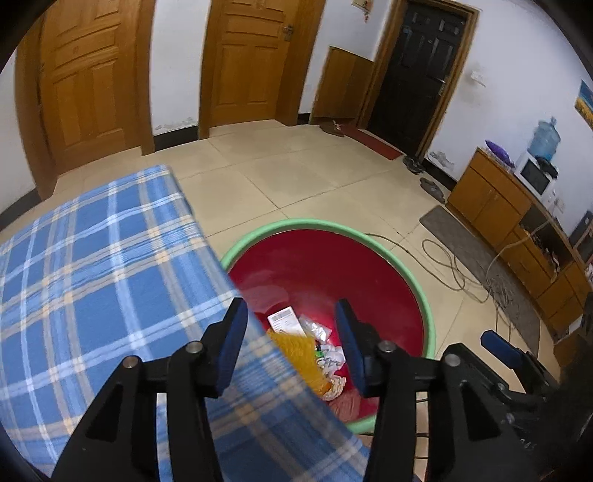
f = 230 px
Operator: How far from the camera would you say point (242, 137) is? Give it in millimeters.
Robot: Looks like 1646 mm.
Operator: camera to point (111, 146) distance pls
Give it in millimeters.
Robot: It's 1181 mm away.
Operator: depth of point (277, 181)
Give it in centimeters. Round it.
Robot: 130 cm, roughly.
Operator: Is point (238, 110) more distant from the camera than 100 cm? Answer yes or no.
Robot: yes
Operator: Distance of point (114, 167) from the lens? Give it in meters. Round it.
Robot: About 1.14 m.
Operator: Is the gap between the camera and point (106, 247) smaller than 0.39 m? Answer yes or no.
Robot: yes
